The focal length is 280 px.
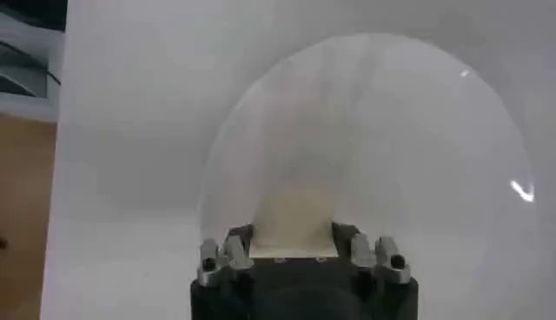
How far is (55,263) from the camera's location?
23.3 cm

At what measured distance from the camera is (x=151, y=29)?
0.243m

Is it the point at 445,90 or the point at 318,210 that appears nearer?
the point at 318,210

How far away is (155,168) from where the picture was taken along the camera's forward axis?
243 millimetres

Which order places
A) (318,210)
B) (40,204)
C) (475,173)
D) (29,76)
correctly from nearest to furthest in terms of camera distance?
(318,210)
(475,173)
(29,76)
(40,204)

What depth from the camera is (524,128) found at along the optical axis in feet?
0.940

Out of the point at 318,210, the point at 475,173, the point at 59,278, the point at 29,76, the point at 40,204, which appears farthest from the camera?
the point at 40,204

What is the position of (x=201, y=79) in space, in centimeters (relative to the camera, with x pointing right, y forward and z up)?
(-6.9, 24.8, 7.4)

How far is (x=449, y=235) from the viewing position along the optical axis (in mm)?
272

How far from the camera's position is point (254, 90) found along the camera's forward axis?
231 mm

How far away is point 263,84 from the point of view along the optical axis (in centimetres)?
23.2

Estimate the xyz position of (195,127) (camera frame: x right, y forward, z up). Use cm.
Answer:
(-7.3, 24.7, 3.2)

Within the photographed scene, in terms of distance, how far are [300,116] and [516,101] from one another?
8.99 inches

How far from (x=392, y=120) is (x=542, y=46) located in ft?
0.617

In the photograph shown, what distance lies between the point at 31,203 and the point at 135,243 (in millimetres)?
907

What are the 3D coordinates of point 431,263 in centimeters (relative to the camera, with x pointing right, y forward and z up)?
(14.6, 27.0, -9.6)

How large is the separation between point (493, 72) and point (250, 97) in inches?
9.77

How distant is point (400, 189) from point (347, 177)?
0.053 m

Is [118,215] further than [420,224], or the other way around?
[420,224]

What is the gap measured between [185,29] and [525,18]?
13.27 inches

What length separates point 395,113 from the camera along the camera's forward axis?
0.259 meters

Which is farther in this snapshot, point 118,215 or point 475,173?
point 475,173

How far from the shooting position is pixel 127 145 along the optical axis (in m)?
0.240
